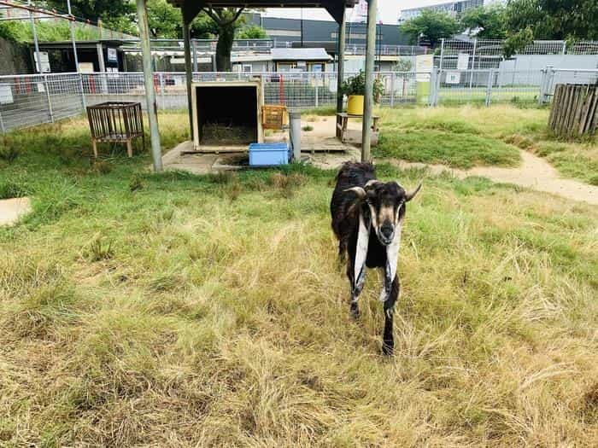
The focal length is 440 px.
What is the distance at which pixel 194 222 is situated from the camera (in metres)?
4.14

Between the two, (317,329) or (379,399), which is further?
(317,329)

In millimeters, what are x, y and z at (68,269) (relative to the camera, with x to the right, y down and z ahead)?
(-1685, 331, 3250)

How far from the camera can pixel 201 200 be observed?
495 centimetres

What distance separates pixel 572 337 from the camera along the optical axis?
265cm

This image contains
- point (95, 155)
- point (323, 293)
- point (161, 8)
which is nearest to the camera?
point (323, 293)

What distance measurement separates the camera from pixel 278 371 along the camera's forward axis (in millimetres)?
2281

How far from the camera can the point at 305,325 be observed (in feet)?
8.76

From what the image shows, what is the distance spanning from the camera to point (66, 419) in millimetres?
1959

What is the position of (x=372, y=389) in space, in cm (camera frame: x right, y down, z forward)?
(36, 81, 217)

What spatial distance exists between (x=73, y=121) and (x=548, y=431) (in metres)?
12.1

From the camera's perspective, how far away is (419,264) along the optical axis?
337 centimetres

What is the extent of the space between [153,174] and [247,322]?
13.0ft

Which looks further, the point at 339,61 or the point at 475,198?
the point at 339,61

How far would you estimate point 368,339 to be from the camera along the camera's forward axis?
2607 millimetres

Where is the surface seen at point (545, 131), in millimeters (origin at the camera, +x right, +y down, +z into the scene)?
(5284, -1978, 9523)

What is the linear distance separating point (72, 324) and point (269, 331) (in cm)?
116

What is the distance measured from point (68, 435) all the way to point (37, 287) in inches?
54.8

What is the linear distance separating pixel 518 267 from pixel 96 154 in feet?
20.9

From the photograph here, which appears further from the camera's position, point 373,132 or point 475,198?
point 373,132

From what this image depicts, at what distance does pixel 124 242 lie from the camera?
374cm

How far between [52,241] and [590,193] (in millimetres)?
6328

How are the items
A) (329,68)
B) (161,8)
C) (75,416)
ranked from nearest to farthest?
(75,416) → (329,68) → (161,8)
